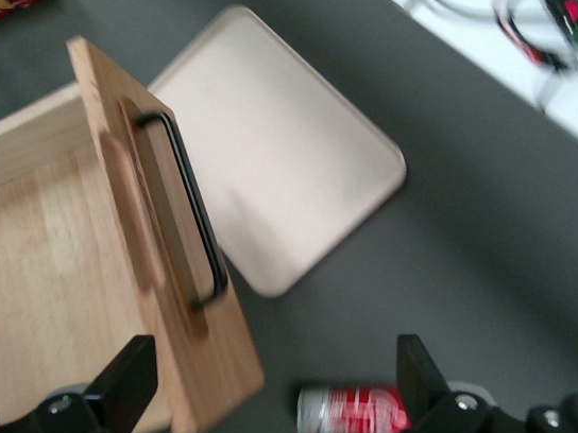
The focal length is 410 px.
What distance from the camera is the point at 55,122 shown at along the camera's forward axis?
13.86 inches

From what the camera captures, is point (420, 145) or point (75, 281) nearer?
point (75, 281)

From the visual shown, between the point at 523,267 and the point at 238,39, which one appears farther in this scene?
the point at 238,39

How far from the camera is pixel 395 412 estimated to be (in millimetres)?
471

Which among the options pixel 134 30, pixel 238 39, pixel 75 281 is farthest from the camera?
pixel 134 30

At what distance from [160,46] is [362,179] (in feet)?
1.283

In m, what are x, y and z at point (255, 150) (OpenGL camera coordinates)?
(-0.048, 0.096, -0.587)

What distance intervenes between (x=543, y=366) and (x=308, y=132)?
407 mm

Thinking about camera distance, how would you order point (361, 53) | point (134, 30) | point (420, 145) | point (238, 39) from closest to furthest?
point (420, 145)
point (361, 53)
point (238, 39)
point (134, 30)

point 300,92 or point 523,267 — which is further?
point 300,92

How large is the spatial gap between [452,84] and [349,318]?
33.6 centimetres

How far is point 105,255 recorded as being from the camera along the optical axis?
365 millimetres

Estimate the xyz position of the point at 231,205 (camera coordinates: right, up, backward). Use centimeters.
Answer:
(-8.2, 1.6, -58.7)

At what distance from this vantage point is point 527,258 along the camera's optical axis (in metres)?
0.482

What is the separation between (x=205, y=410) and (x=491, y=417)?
0.542 ft

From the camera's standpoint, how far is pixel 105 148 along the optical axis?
0.822ft

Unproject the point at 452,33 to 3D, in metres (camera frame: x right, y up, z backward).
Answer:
(0.220, 0.247, -0.535)

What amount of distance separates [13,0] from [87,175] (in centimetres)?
56.7

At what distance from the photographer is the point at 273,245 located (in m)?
0.566

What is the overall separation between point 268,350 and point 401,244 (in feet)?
0.739

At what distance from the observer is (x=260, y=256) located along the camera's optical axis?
1.867ft

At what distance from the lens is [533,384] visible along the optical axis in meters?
0.467

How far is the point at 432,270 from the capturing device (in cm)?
50.9
